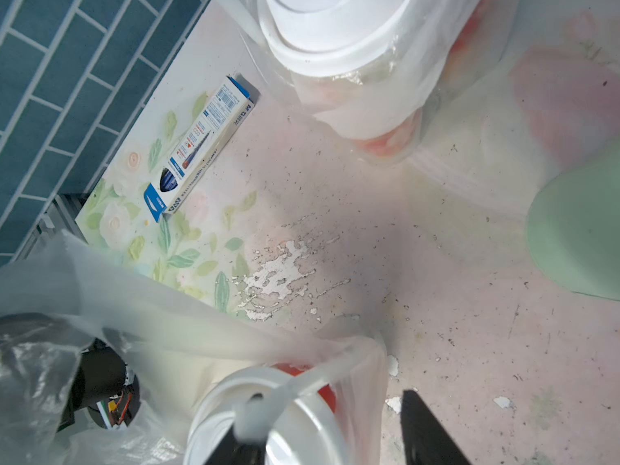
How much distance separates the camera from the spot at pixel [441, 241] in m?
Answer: about 0.262 m
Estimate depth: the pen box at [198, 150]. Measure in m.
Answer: about 0.376 m
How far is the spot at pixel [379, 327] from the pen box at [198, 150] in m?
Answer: about 0.305 m
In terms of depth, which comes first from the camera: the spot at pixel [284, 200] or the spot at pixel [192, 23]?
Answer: the spot at pixel [284, 200]
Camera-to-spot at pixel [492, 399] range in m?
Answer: about 0.231 m
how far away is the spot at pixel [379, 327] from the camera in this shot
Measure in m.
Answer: about 0.276 m
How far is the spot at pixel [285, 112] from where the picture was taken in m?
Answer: about 0.348 m
